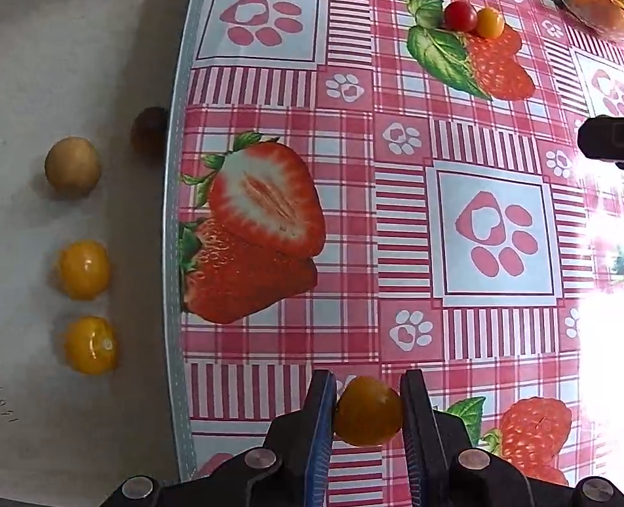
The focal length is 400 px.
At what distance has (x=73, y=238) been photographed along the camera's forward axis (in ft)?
0.54

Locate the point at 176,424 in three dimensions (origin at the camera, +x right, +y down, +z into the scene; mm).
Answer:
(-48, 58, 126)

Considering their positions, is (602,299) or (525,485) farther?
(602,299)

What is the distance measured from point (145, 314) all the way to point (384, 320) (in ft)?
0.34

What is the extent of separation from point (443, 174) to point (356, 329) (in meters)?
0.09

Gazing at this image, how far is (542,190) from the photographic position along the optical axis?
0.20m

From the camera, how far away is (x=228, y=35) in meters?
0.20

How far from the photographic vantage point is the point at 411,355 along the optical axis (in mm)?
171

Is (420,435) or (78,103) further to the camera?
(78,103)

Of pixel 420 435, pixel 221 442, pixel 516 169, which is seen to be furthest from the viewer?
pixel 516 169

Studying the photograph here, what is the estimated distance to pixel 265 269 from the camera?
6.87 inches

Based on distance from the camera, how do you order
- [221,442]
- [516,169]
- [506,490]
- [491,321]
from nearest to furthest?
[506,490] → [221,442] → [491,321] → [516,169]

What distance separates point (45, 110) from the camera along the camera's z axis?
6.98 inches

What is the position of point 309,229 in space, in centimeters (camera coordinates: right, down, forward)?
(-0.1, -1.1, 18.0)

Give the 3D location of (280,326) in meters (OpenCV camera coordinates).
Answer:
(-0.014, 0.031, 0.170)

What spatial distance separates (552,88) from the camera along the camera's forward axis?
21.5cm

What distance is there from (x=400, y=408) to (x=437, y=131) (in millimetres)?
146

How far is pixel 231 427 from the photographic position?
158 mm

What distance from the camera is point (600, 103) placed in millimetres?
220

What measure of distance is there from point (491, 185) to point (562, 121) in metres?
0.08

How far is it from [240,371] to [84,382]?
73 millimetres

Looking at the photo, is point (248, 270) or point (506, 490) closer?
point (506, 490)

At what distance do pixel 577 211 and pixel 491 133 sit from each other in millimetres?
68
